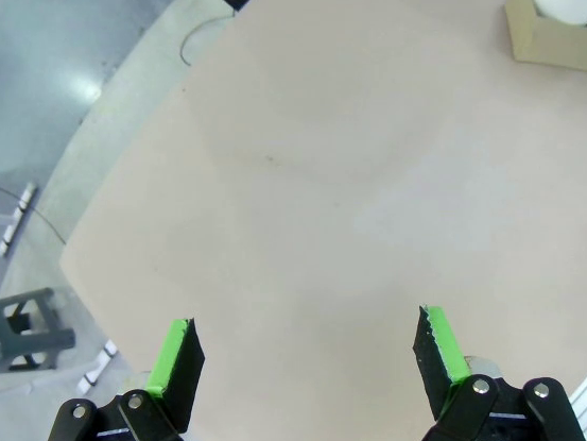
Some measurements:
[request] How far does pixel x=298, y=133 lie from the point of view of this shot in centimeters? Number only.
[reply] 41.6
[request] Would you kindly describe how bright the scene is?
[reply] The scene is brightly and fairly evenly lit.
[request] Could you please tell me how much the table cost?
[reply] The photo can't show what the table cost, so I can't tell.
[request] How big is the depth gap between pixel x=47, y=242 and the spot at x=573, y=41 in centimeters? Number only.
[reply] 142.9
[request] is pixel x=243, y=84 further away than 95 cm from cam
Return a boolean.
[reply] False
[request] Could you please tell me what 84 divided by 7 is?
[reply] It is 12.
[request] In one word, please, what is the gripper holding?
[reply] Nothing
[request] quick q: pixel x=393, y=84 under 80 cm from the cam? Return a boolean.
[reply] True
